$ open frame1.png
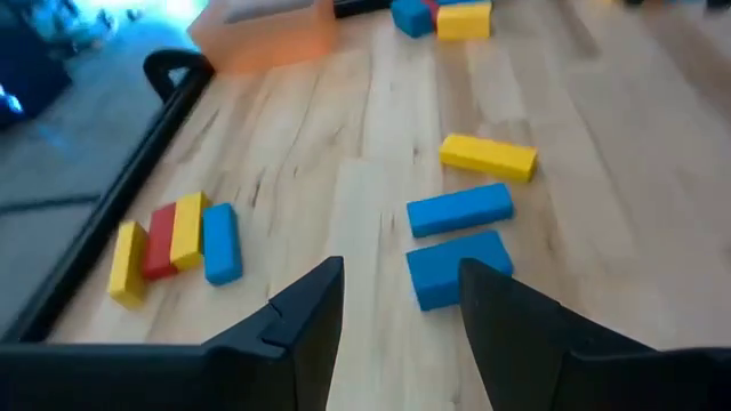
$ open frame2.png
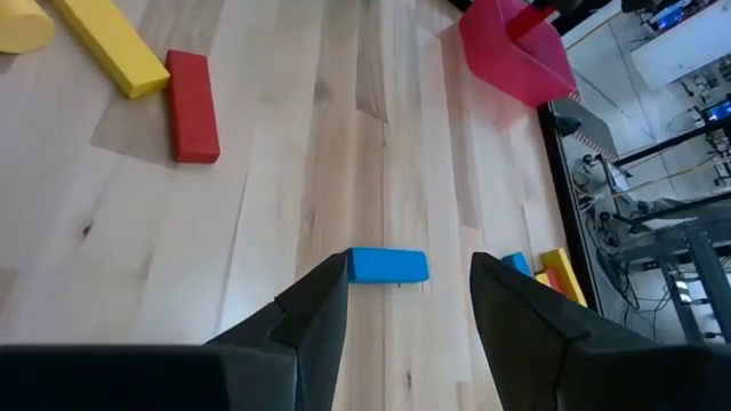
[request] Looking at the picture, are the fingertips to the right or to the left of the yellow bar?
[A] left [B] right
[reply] A
